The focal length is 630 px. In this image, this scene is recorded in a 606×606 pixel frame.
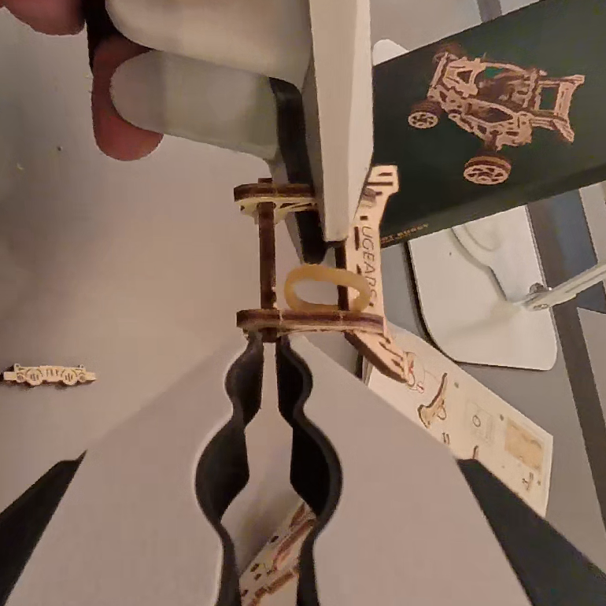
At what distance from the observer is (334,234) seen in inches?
5.99

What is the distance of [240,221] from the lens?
312 mm

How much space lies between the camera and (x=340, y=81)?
0.152 m

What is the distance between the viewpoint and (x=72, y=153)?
0.259 metres

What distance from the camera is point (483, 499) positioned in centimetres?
8.6

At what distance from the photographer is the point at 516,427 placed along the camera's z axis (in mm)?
390

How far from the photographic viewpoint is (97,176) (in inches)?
10.38
